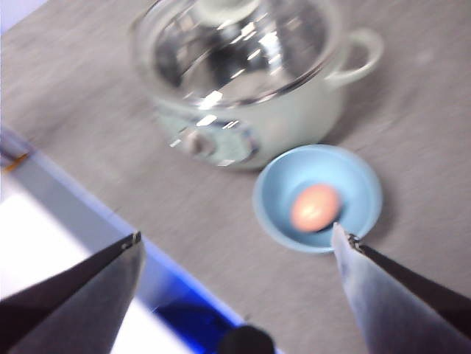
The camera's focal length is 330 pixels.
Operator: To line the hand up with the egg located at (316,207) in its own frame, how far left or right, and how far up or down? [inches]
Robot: Right 3 in and down 3 in
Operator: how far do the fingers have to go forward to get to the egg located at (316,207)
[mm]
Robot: 198 mm
